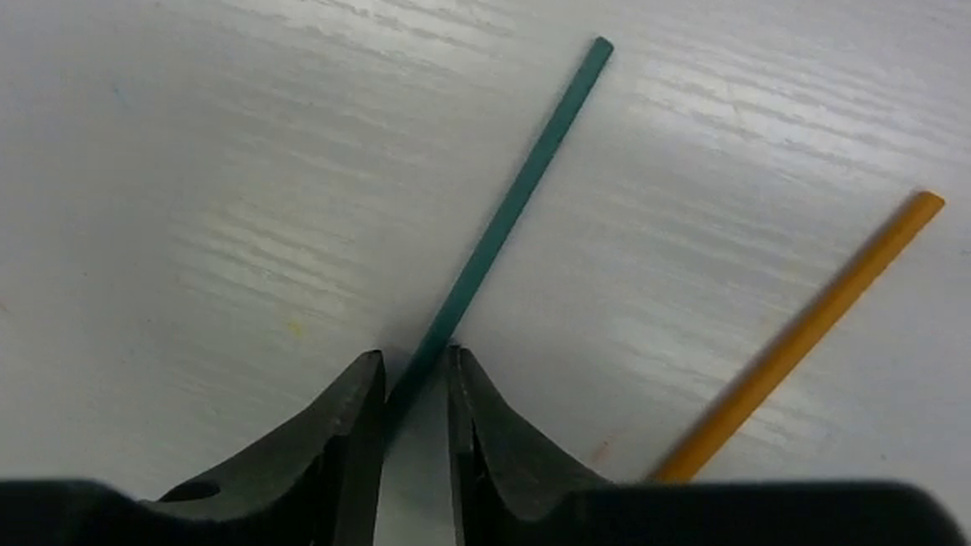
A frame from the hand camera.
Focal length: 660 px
Question: Please say distance from gripper finger tip until the orange stick.
Answer: 8.3 centimeters

